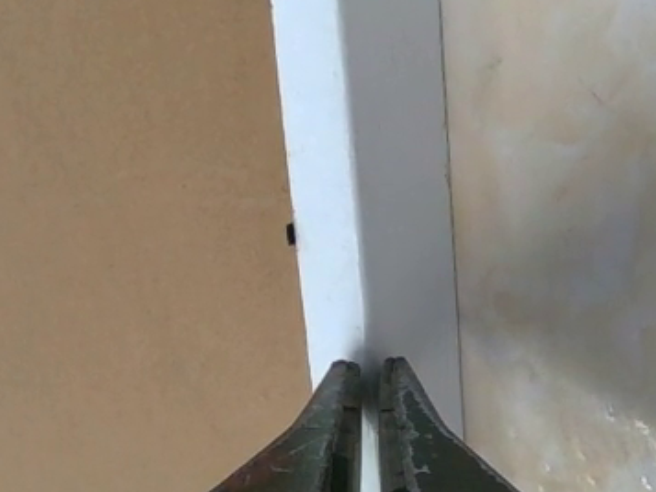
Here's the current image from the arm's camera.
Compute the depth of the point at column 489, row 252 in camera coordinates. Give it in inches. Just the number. 6.0
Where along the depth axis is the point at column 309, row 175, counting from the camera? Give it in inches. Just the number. 5.7
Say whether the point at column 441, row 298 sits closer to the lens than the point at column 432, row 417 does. no
